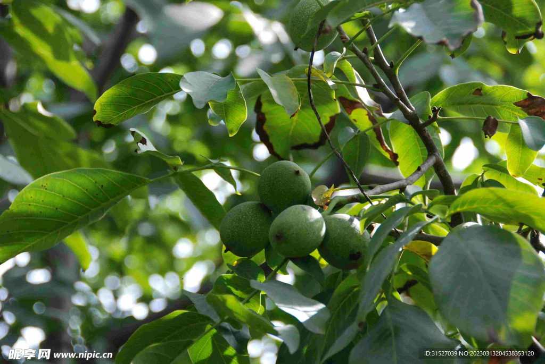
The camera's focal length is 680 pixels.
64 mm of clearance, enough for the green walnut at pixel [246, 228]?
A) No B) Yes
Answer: B
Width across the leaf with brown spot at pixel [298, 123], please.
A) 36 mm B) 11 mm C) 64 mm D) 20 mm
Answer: C
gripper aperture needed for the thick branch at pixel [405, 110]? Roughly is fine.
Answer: 10 mm
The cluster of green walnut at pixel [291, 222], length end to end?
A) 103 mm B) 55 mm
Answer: A
